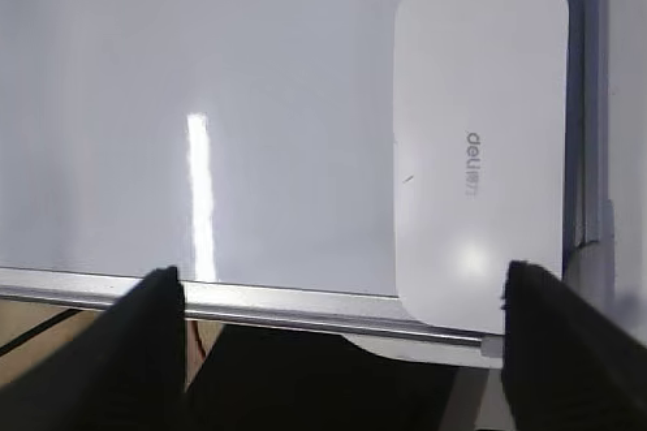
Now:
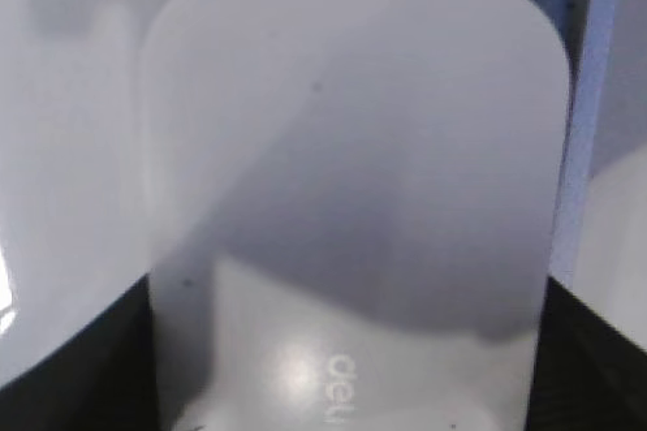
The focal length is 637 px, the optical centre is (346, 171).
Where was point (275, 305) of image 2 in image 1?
[442, 115]
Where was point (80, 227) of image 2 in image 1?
[350, 134]
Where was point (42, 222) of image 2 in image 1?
[333, 132]
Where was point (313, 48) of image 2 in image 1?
[457, 5]
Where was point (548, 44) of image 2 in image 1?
out of view
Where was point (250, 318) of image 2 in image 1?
[431, 121]
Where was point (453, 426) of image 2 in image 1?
[525, 173]
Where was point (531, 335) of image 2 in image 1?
[560, 124]
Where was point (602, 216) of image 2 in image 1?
[630, 114]
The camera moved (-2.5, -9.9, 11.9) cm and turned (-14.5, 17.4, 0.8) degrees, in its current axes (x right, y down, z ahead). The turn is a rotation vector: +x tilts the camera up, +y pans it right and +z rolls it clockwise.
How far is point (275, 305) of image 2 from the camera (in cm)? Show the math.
Same point in image 1: (442, 115)
Lens distortion: small
Corrected for the turn = (442, 115) rotated by (14.5, -17.4, -0.8) degrees = (244, -56)
Disparity in y = -56 − 305 = -361 px
Pixels from centre = -56 − 171 = -227 px
Depth = (focal length × move down − pixels from centre × move ahead) ÷ disparity = (637 × (-9.9) − (-227) × 11.9) ÷ (-361) = (-6306.3 − (-2701.3)) ÷ (-361) = -3605 ÷ (-361) = 10.0 cm
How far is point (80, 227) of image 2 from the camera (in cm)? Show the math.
Same point in image 1: (350, 134)
Lens distortion: small
Corrected for the turn = (350, 134) rotated by (14.5, -17.4, -0.8) degrees = (143, -40)
Disparity in y = -40 − 227 = -267 px
Pixels from centre = -40 − 171 = -211 px
Depth = (focal length × move down − pixels from centre × move ahead) ÷ disparity = (637 × (-9.9) − (-211) × 11.9) ÷ (-267) = (-6306.3 − (-2510.9)) ÷ (-267) = -3795.4 ÷ (-267) = 14.2 cm
